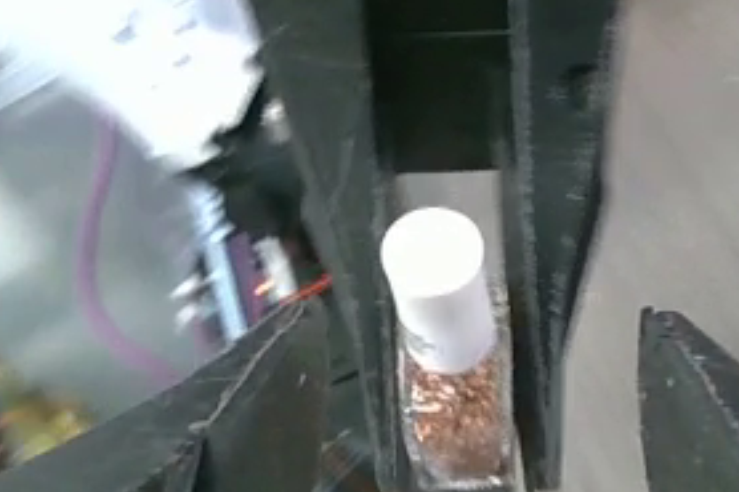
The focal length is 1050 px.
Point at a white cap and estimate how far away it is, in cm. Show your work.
Location: (434, 246)
Endpoints: (394, 302), (485, 279)
Apparent span = sqrt((485 - 394)**2 + (302 - 279)**2) = 94 px
True span ~ 1.4 cm
Distance from the camera = focal length * true span / apparent span = 1050 * 1.4 / 94 = 15.6 cm
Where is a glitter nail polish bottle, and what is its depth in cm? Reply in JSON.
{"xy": [453, 320], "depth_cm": 16.4}
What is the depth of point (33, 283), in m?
0.710
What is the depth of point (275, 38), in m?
0.181
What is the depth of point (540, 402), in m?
0.200
